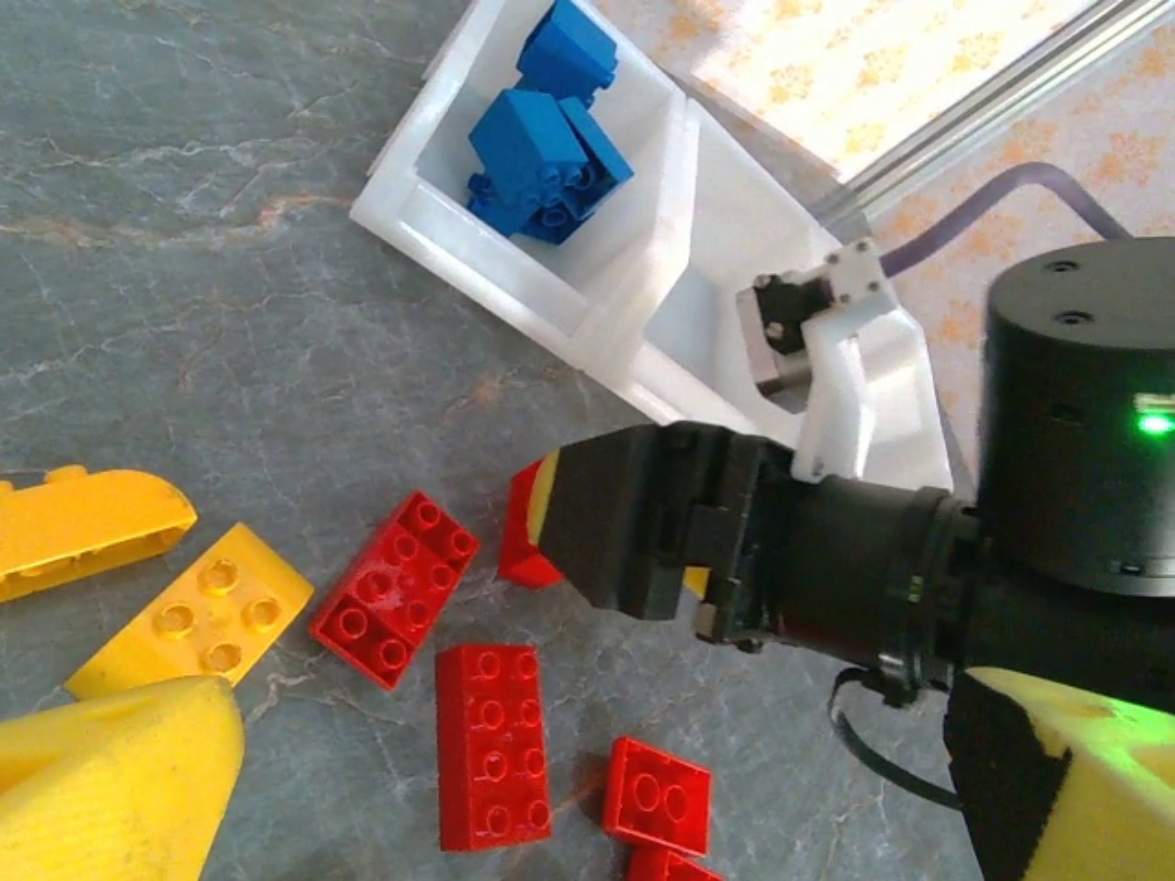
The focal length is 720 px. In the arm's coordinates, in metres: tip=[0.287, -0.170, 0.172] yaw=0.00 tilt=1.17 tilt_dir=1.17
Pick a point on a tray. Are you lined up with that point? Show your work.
Tray: pixel (606, 342)
Where the gripper would land if it went straight down: (205, 803)
Gap right in the picture ≈ 0.111 m
Gap up in the picture ≈ 0.193 m
Picture right, in the arm's axes = (cos(yaw), sin(yaw)) = (cos(0.00), sin(0.00)) = (1.000, 0.000)
Picture up, in the arm's axes = (-sin(yaw), cos(yaw)) = (0.000, 1.000)
Move = gap right × picture right + gap up × picture up = 0.111 × (1.000, 0.000) + 0.193 × (0.000, 1.000) = (0.111, 0.193) m
Target = tip + move = (0.287, -0.170) + (0.111, 0.193) = (0.398, 0.023) m
Length of the move = √(0.111² + 0.193²) = 0.223 m
Lined up (within 0.02 m)? 0.223 ≥ 0.02, so no
